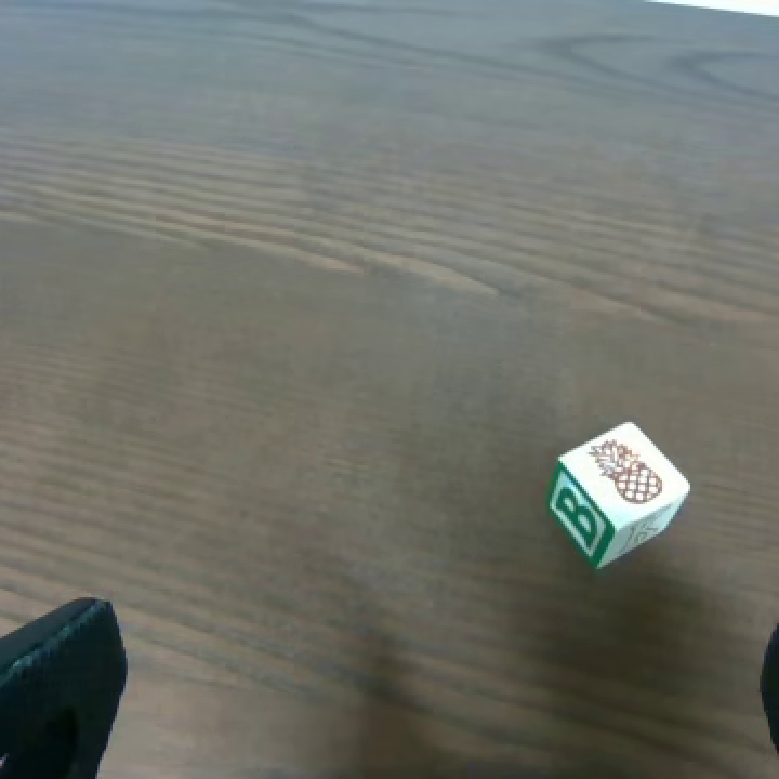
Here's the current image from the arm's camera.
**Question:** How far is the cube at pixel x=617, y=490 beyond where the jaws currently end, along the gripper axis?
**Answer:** Close to 10.7cm.

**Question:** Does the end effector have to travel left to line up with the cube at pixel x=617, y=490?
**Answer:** no

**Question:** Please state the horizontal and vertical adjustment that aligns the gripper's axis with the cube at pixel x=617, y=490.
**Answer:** The gripper should go 5.5cm right and 4.8cm down.

